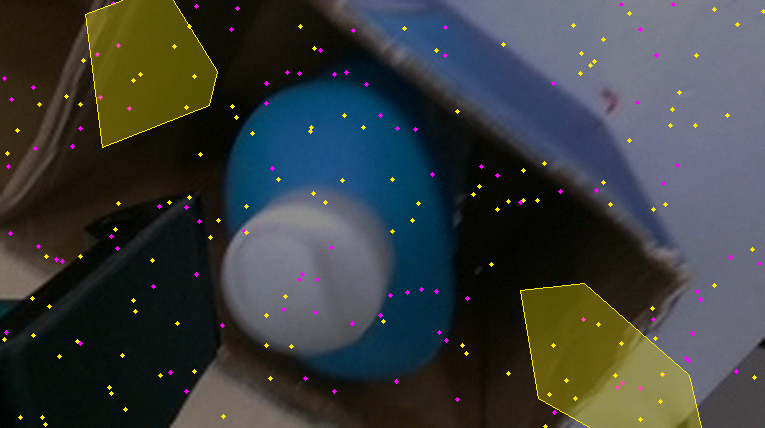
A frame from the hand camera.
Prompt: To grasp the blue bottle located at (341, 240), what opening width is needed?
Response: about 5.4 centimetres

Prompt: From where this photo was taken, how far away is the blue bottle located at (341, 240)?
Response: about 13.3 centimetres

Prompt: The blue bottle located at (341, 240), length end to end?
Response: about 8.1 centimetres

